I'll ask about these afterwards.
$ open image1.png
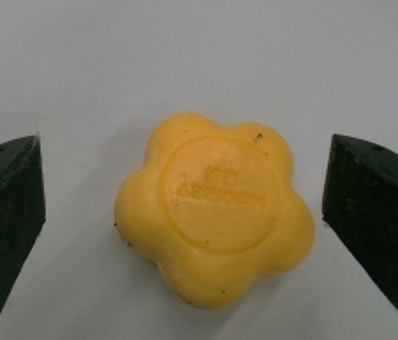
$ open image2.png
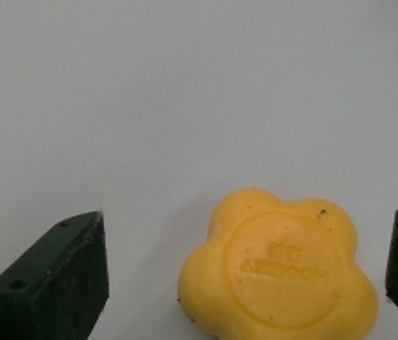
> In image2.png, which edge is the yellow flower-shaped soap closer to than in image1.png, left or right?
Right.
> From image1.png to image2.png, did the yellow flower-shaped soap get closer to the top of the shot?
No.
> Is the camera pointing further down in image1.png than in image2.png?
Yes.
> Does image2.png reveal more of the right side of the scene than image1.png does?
No.
